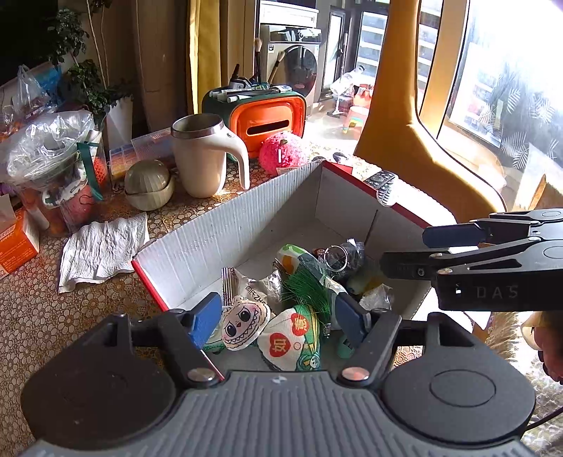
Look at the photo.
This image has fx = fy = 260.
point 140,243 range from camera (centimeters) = 36.5
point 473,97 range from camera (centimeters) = 164.3
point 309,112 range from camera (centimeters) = 209.3
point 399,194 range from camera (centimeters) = 49.8
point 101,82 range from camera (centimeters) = 113.7
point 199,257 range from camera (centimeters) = 28.8
